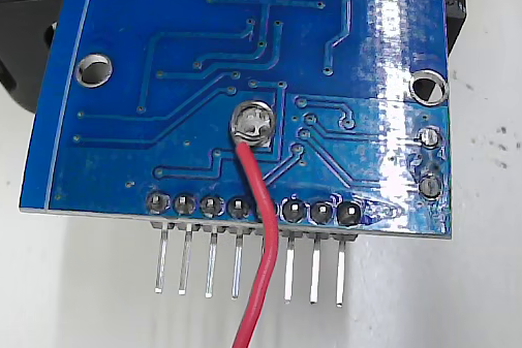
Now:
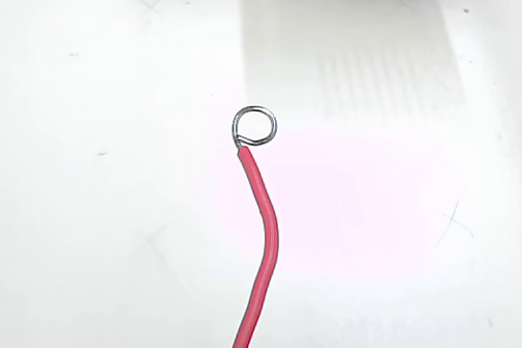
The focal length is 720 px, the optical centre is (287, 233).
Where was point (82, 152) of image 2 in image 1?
out of view
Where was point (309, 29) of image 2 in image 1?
[146, 255]
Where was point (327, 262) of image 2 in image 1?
out of view
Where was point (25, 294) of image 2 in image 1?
out of view
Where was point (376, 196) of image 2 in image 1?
out of view
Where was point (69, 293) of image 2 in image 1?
out of view
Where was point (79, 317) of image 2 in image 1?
out of view
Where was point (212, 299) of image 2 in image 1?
out of view
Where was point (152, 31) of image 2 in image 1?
out of view
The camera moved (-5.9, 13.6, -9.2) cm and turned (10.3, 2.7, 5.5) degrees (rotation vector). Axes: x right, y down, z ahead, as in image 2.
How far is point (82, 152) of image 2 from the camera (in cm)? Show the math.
In image 1: out of view, so can't triangulate
Depth ~ 26.8 cm
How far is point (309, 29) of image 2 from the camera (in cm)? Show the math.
In image 1: (146, 255)
Lens distortion: too large to triangulate
Depth ~ 29.5 cm
